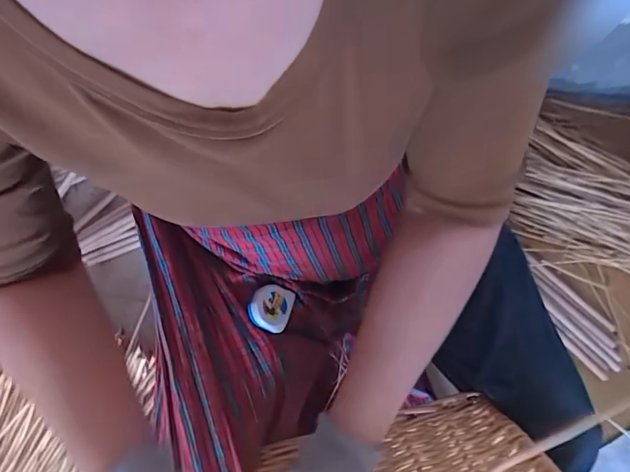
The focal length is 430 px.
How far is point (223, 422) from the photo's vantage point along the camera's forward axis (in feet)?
1.461

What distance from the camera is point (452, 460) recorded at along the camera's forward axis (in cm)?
44.6

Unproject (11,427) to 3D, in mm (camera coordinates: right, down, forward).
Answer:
(-564, 356, 791)

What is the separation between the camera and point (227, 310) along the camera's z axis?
0.494 metres

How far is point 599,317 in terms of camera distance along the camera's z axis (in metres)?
0.850

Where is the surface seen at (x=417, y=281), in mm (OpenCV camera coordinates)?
(85, 38, 353)

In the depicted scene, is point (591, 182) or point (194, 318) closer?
point (194, 318)

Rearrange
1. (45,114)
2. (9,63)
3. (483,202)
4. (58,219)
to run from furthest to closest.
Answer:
1. (58,219)
2. (483,202)
3. (45,114)
4. (9,63)

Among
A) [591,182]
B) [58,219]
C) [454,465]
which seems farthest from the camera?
[591,182]

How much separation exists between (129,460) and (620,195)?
960 mm

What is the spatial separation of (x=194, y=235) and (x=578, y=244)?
2.574 feet

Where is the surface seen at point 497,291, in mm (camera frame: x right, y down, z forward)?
(213, 65, 498)

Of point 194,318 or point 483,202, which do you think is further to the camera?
point 194,318

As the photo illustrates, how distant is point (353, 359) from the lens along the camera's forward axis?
36.1 centimetres

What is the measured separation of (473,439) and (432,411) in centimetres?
7.1

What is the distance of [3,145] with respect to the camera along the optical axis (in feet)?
0.863

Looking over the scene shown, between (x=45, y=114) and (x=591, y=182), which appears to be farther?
(x=591, y=182)

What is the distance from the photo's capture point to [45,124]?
9.44 inches

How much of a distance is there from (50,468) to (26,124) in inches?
30.12

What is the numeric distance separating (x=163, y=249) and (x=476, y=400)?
41.6 centimetres

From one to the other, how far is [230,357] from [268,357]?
0.155 feet

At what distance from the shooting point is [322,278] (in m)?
0.506

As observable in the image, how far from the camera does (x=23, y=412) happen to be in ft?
2.624
